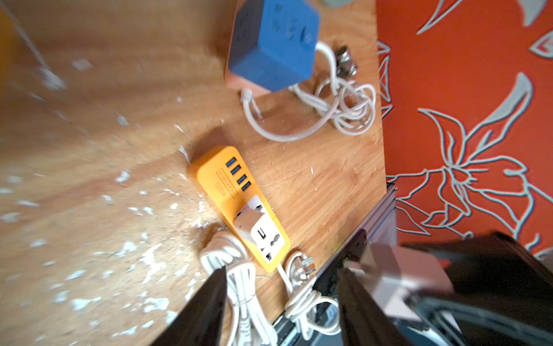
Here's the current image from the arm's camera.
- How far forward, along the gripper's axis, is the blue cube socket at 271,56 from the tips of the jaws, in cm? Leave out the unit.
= 11.3
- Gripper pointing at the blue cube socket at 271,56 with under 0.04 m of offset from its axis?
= no
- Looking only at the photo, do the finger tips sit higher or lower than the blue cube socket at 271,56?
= lower
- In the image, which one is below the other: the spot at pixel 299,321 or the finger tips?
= the spot at pixel 299,321
